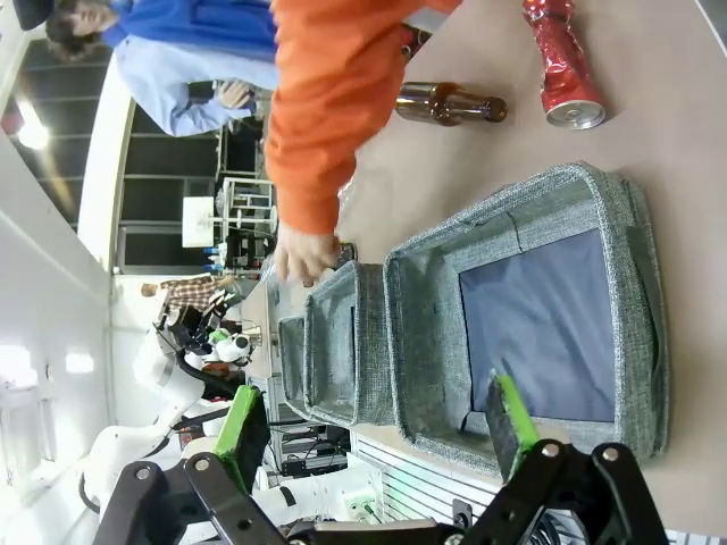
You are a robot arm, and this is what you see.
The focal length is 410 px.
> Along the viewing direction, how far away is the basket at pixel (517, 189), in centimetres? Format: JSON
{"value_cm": 28.4}
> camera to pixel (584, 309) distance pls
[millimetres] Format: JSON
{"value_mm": 312}
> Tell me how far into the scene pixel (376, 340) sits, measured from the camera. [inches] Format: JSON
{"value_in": 20.2}
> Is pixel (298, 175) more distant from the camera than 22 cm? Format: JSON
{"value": true}
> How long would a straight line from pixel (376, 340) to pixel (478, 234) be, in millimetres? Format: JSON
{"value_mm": 191}
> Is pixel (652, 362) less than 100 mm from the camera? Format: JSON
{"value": false}
